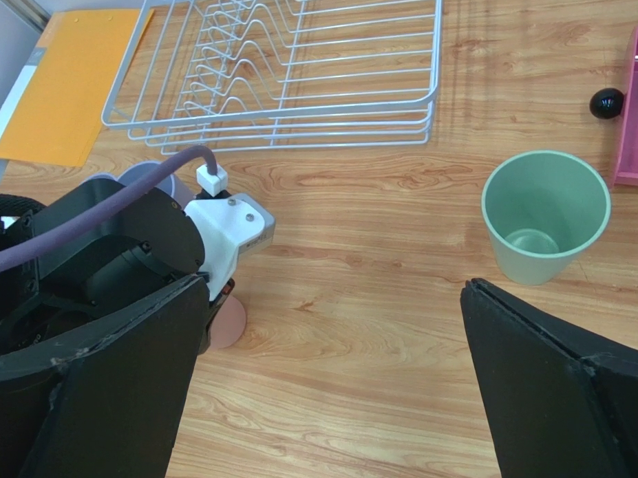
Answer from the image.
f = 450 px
Between the spot at pixel (305, 225) and the green cup located at (546, 211), the greater distance from the camera belongs to the spot at pixel (305, 225).
The actual distance between the spot at pixel (442, 351) and the green cup located at (546, 211) is close to 0.164 m.
The spot at pixel (528, 322) and the spot at pixel (54, 404) sit about 0.094 m from each other.
The depth at the spot at pixel (54, 404) is 0.073 m.
